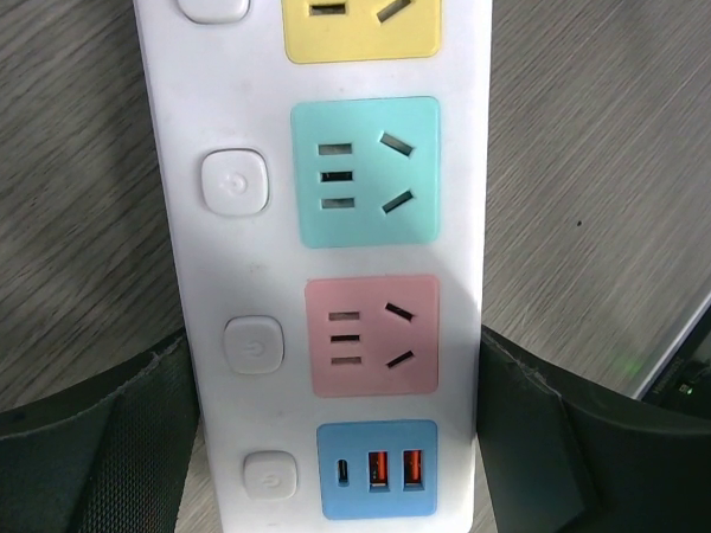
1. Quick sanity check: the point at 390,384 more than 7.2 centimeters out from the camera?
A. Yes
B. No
A
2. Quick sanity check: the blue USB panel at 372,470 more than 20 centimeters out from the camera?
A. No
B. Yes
A
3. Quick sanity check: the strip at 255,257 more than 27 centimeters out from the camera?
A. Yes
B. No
B
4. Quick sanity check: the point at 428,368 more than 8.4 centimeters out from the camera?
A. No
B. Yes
B
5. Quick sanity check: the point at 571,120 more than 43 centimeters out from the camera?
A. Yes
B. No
B
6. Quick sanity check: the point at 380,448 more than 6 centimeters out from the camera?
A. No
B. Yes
B
